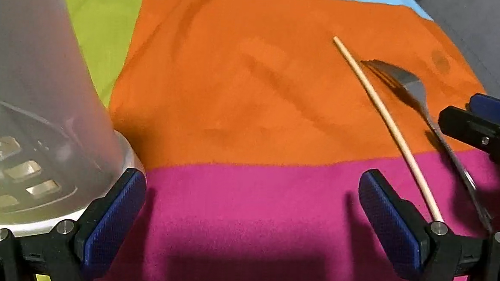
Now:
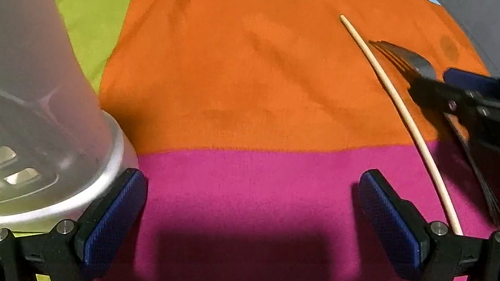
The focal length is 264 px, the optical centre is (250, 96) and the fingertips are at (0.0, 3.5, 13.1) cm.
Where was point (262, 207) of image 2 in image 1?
[259, 216]
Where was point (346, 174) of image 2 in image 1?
[339, 186]
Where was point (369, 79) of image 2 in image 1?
[360, 97]
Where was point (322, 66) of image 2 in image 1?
[315, 85]
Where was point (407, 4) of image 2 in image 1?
[399, 22]
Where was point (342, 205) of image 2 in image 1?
[334, 214]
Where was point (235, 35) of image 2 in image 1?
[233, 58]
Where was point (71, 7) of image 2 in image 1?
[79, 30]
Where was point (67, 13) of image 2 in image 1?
[79, 39]
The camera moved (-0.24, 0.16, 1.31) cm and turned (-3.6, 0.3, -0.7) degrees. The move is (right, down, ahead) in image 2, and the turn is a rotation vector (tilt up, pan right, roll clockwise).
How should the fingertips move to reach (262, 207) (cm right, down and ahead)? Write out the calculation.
Match in image 1: (259, 216)
Lens distortion: too large to triangulate
Estimated depth ≈ 11.1 cm
Right of the camera ≈ 0.6 cm
Down from the camera ≈ 4.9 cm
From the fingertips = (right, down, depth) - fingertips = (0.6, 4.9, 11.1) - (0.0, 3.5, 13.1) = (0.6, 1.4, -2.0) cm
Between the fingers? yes
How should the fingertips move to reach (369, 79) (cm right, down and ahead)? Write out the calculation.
Match in image 1: (360, 97)
Lens distortion: too large to triangulate
Estimated depth ≈ 16.5 cm
Right of the camera ≈ 8.1 cm
Down from the camera ≈ -1.2 cm
From the fingertips = (right, down, depth) - fingertips = (8.1, -1.2, 16.5) - (0.0, 3.5, 13.1) = (8.1, -4.7, 3.4) cm
Between the fingers? no
